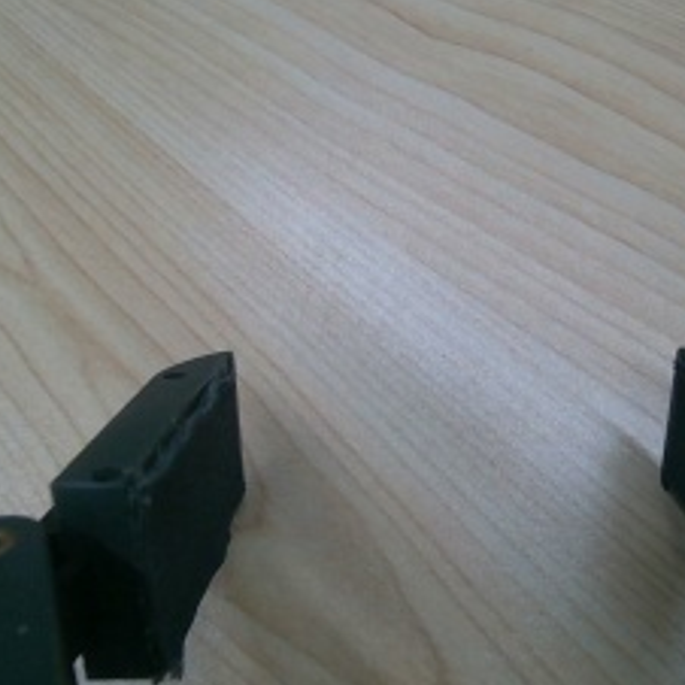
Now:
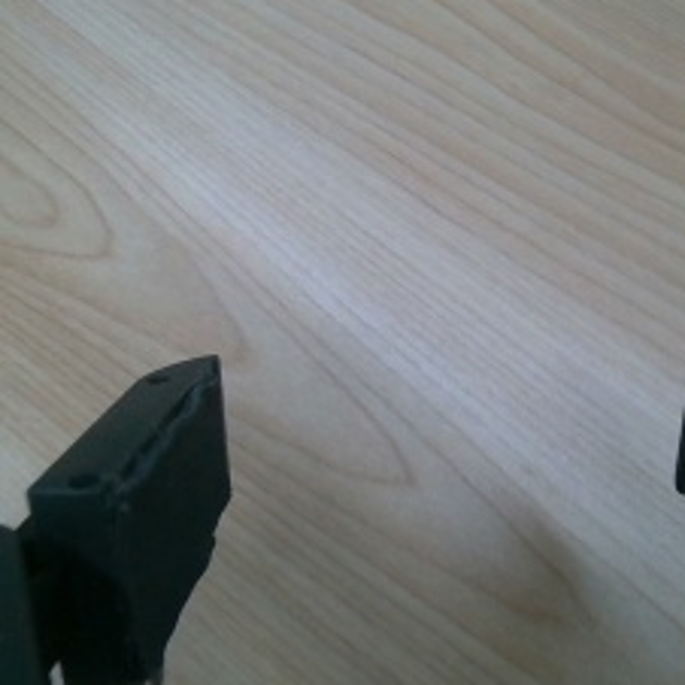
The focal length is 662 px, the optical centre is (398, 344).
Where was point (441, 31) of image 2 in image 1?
[668, 176]
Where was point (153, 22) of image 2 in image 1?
[313, 186]
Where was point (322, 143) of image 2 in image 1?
[529, 346]
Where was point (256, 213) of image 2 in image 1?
[448, 456]
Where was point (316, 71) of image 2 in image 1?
[514, 241]
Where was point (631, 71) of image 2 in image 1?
out of view
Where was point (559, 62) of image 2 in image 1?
out of view
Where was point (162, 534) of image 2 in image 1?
on the gripper
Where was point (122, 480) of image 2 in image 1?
on the gripper
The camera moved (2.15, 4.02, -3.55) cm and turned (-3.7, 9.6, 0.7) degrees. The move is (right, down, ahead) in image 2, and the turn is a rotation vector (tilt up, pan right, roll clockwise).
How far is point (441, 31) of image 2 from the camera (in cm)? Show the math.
Same point in image 1: (668, 176)
Lens distortion: small
Corrected for the turn = (668, 176) rotated by (3.7, -9.6, -0.7) degrees = (547, 137)
Shift in x = 547 - 441 = 106 px
Pixels from centre = 547 - 398 = 149 px
Depth = (focal length * move right - pixels from centre * move ahead) / shift = (662 * 2.15 - 149 * (-3.55)) / 106 = (1423.3 - (-528.95)) / 106 = 1952.25 / 106 = 18.4 cm
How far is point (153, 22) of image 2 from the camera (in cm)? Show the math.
Same point in image 1: (313, 186)
Lens distortion: small
Corrected for the turn = (313, 186) rotated by (3.7, -9.6, -0.7) degrees = (192, 135)
Shift in y = 135 - 22 = 113 px
Pixels from centre = 135 - 344 = -209 px
Depth = (focal length * move down - pixels from centre * move ahead) / shift = (662 * 4.02 - (-209) * (-3.55)) / 113 = (2661.24 - 741.95) / 113 = 1919.29 / 113 = 17.0 cm
